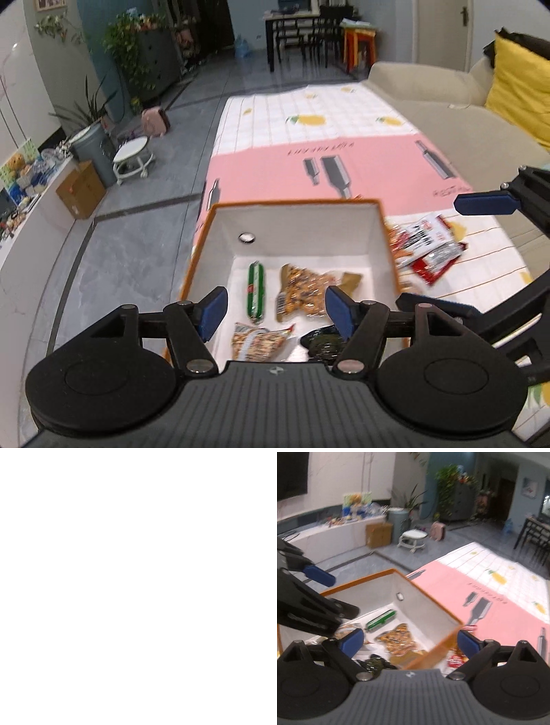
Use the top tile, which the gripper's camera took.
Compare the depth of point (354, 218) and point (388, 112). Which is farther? Point (388, 112).
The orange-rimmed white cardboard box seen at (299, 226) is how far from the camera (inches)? 12.6 inches.
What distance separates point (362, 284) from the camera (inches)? 12.8 inches.
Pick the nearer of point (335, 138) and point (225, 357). Point (225, 357).
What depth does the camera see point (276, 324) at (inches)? 12.1 inches.
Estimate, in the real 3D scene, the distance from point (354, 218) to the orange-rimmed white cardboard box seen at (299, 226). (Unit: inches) 2.7 inches.
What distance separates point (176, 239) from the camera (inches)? 38.0 inches.
